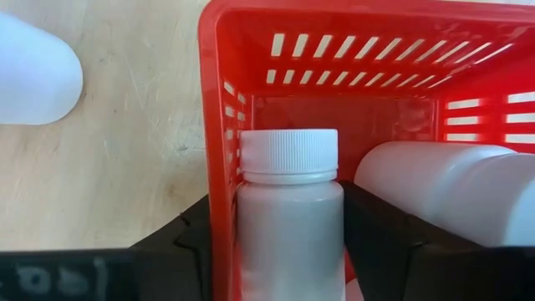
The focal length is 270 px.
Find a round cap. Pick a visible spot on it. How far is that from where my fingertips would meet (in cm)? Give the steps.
Where the fingertips would meet: at (292, 194), depth ~ 10.9 cm
Round cap: at (281, 151), depth ~ 8.0 cm
Forward = object depth - fingertip depth = 8.0 - 10.9 = -2.9 cm
Right of the fingertips ~ -0.6 cm
Down from the fingertips ~ -1.7 cm
Total distance = sqrt(forward**2 + right**2 + down**2) = sqrt((-2.9)**2 + (-0.6)**2 + (-1.7)**2) = 3.4 cm
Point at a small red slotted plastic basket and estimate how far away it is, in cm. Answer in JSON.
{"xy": [385, 70], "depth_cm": 9.9}
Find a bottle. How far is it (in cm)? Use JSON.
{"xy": [290, 195], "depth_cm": 8.0}
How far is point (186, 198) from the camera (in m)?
0.124
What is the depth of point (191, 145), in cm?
12.3
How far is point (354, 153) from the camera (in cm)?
12.7
